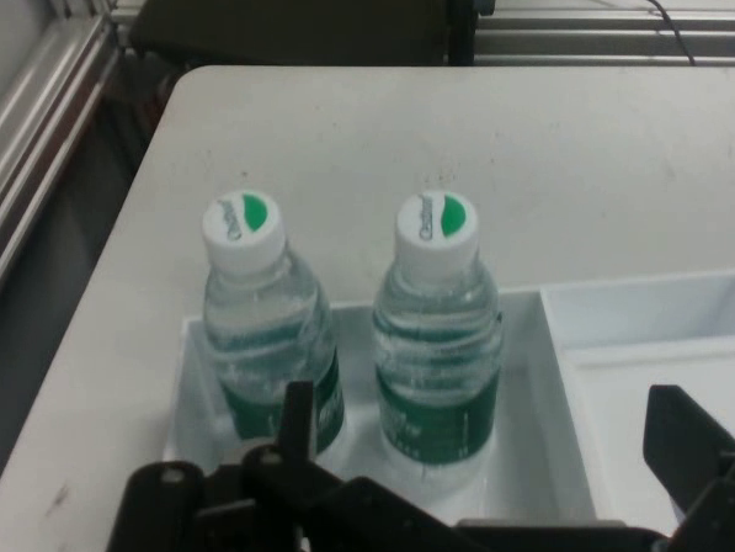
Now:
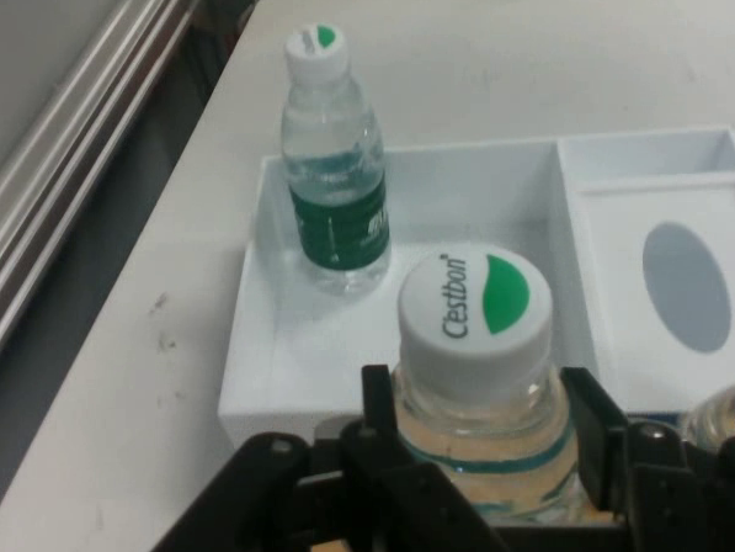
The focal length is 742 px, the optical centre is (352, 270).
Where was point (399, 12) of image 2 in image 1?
[339, 97]
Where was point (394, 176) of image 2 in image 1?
[349, 335]
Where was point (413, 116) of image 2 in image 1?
[361, 228]
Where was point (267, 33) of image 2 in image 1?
[189, 124]
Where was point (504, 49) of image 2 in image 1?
[459, 142]
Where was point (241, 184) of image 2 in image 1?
[162, 322]
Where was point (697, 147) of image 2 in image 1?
[705, 293]
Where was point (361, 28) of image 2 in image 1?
[296, 117]
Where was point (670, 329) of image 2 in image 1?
out of view
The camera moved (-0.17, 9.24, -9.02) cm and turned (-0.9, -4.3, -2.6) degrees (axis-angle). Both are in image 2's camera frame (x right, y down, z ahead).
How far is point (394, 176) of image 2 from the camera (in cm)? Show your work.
Same point in image 1: (349, 335)
Lens distortion: small
Without the rotation = (349, 335) rotated by (0.9, 4.3, 2.6) degrees = (402, 324)
Parallax in y = 324 - 176 = 148 px
Pixels from centre = 324 - 270 = 54 px
Depth = (focal length * move down - pixels from centre * move ahead) / parallax = (742 * 9.24 - 54 * (-9.02)) / 148 = (6856.08 - (-487.08)) / 148 = 7343.16 / 148 = 49.6 cm
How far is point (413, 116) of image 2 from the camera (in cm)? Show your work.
Same point in image 1: (361, 228)
Lens distortion: small
Without the rotation = (361, 228) rotated by (0.9, 4.3, 2.6) degrees = (419, 218)
Parallax in y = 218 - 116 = 102 px
Pixels from centre = 218 - 270 = -52 px
Depth = (focal length * move down - pixels from centre * move ahead) / parallax = (742 * 9.24 - (-52) * (-9.02)) / 102 = (6856.08 - 469.04) / 102 = 6387.04 / 102 = 62.6 cm
